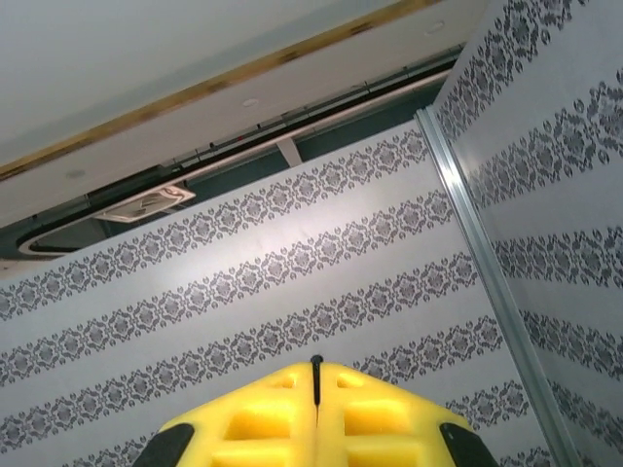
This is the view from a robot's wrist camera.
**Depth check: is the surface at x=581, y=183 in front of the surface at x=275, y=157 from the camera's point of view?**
yes

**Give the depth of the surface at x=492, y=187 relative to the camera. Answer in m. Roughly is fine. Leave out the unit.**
0.63

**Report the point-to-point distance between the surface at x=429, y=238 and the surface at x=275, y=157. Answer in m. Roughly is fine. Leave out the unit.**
2.91

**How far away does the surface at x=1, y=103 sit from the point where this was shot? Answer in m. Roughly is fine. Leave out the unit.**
1.81

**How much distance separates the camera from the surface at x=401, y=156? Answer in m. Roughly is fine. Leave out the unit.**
0.78

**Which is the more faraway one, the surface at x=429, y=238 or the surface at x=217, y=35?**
surface at x=217, y=35

